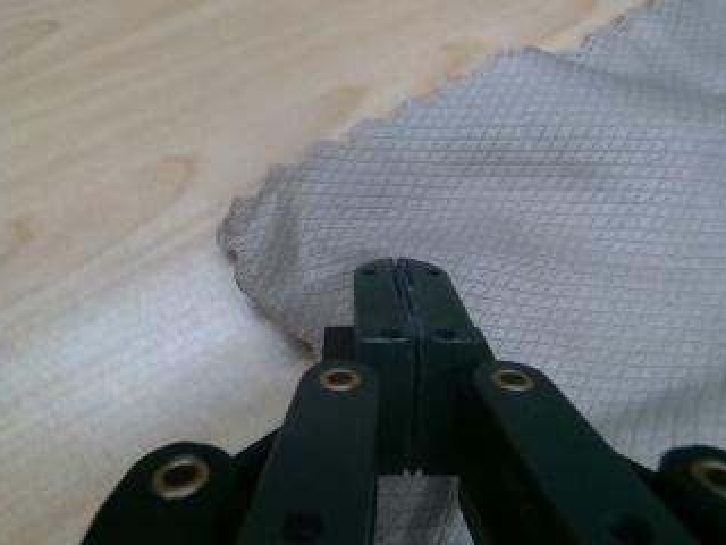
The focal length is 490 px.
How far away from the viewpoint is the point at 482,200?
11.5cm

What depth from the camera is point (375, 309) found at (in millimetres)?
82

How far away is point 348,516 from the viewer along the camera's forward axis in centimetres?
4.8

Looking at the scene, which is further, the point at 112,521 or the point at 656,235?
the point at 656,235

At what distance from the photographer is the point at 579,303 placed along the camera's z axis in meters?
0.103

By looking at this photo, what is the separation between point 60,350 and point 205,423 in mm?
37

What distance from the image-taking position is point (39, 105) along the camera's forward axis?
131 millimetres

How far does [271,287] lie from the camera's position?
0.101 meters

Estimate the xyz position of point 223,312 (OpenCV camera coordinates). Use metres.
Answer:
(-0.032, 0.009, 0.113)

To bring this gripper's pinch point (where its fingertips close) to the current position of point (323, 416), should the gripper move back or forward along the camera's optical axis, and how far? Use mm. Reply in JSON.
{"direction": "back", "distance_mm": 52}

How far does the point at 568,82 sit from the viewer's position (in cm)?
12.8

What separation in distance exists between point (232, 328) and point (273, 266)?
22 mm

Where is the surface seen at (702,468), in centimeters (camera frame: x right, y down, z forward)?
(3.9, 2.2, 5.7)

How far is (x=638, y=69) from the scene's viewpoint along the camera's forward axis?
14.7 cm

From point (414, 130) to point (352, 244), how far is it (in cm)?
3.5

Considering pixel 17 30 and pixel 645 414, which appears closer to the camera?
pixel 645 414

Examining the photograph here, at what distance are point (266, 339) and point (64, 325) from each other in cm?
4.7

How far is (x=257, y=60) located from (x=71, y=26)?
5.7 centimetres

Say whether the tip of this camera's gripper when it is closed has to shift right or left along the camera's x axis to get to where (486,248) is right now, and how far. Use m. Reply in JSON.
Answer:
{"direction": "right", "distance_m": 0.021}

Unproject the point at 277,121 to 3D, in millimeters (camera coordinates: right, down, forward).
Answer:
(-23, -41, 133)

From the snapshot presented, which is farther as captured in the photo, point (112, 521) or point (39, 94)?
point (39, 94)

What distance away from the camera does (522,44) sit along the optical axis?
0.147 metres

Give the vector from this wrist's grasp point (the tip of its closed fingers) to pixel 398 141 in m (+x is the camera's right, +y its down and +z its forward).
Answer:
(0.002, -0.039, 0.004)

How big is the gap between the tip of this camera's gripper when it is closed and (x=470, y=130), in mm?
47

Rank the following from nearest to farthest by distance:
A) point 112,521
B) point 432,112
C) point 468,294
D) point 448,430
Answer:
1. point 112,521
2. point 448,430
3. point 468,294
4. point 432,112

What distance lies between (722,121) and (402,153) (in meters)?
0.084

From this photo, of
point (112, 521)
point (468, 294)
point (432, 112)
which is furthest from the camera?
point (432, 112)
